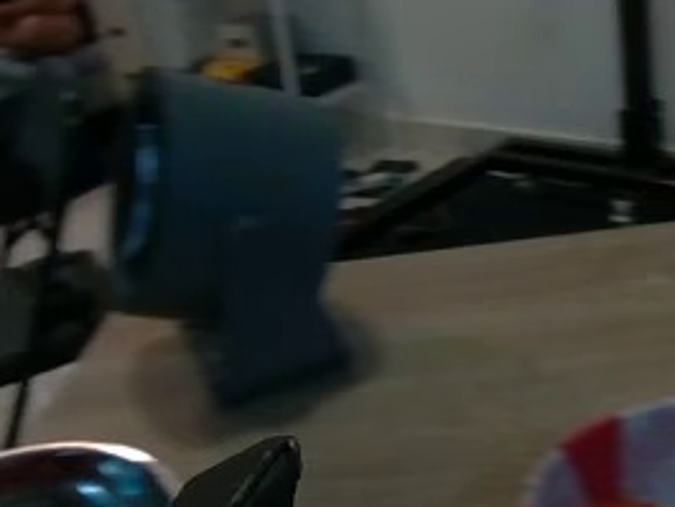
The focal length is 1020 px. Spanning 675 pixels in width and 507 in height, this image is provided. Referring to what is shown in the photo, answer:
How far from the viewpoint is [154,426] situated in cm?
58.9

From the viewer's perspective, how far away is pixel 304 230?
55.7 centimetres

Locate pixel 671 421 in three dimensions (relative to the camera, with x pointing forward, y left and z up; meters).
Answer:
(0.389, -0.133, -0.067)

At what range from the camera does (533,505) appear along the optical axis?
1.182 ft

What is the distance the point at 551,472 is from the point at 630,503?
0.04 m

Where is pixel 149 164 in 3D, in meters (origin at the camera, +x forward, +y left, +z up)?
(0.555, 0.096, 0.045)

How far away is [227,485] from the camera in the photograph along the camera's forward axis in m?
0.09

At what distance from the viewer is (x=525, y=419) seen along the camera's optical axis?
51.4 centimetres

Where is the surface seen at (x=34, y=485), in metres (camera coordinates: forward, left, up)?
(0.442, 0.126, -0.098)

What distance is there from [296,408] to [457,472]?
0.390 feet

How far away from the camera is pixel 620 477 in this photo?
393mm

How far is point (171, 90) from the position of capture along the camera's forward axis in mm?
557

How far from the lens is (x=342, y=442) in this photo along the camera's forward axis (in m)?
0.53

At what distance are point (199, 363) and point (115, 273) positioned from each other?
0.07m

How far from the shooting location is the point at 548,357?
0.56 m
